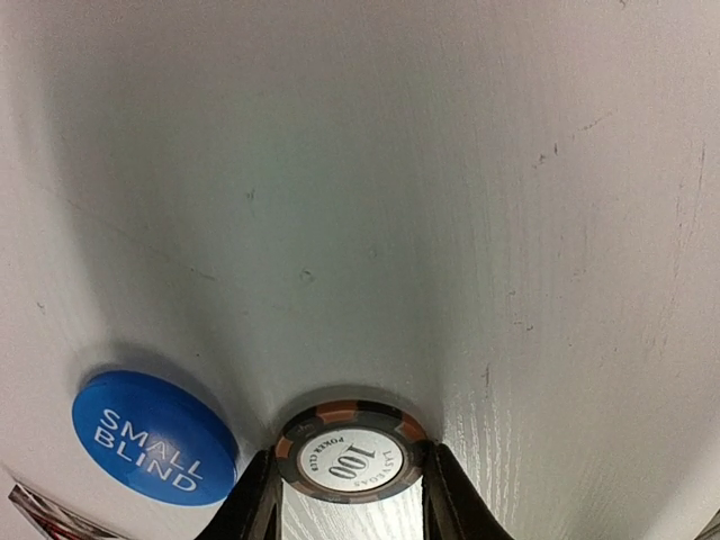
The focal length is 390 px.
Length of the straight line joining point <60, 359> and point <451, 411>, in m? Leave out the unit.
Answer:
0.102
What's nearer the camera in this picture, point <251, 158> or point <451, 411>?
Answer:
point <251, 158>
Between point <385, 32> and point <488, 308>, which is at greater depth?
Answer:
point <488, 308>
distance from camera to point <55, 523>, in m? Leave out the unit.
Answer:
0.111
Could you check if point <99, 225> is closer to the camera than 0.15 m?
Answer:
Yep
